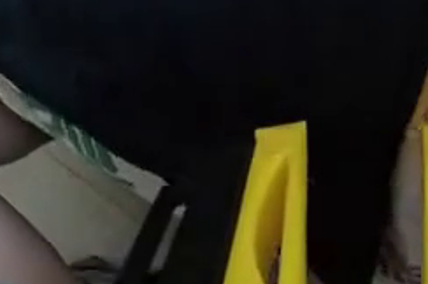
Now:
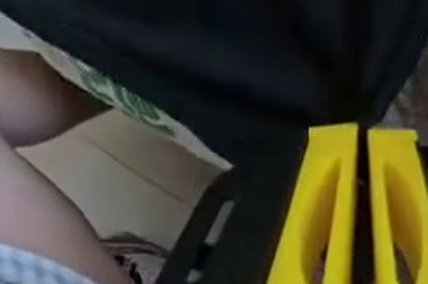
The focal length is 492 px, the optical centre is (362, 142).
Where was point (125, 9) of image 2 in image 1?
[76, 75]
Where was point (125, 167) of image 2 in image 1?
[92, 187]
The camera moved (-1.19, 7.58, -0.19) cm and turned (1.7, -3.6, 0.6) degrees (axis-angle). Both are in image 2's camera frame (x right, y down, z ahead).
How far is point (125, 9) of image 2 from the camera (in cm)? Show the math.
Match in image 1: (76, 75)
Lens distortion: too large to triangulate
Estimated depth ≈ 40.8 cm
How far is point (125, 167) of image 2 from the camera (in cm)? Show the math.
Match in image 1: (92, 187)
Lens distortion: too large to triangulate
Estimated depth ≈ 110.1 cm
